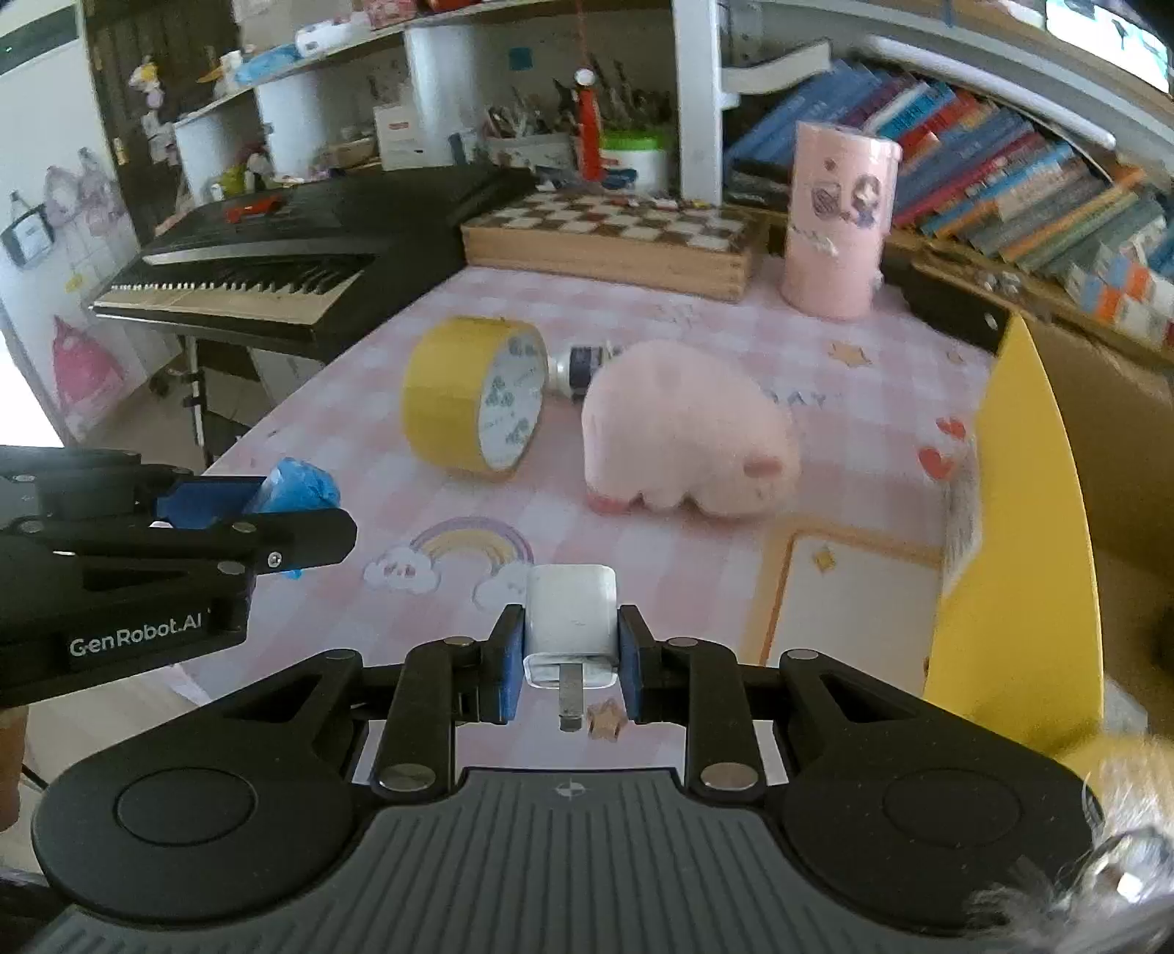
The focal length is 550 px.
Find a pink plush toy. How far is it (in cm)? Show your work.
Position in the image: (674, 422)
Opposite edges: (583, 424), (793, 432)
Span in pixels = √((793 − 583)² + (432 − 424)²) = 210 px
Actual span ≈ 10.1 cm
Distance = focal length × actual span ÷ span in pixels = 550 × 10.1 ÷ 210 = 26.5 cm
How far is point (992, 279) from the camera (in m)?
0.356
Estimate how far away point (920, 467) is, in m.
0.286
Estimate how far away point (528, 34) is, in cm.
68.9
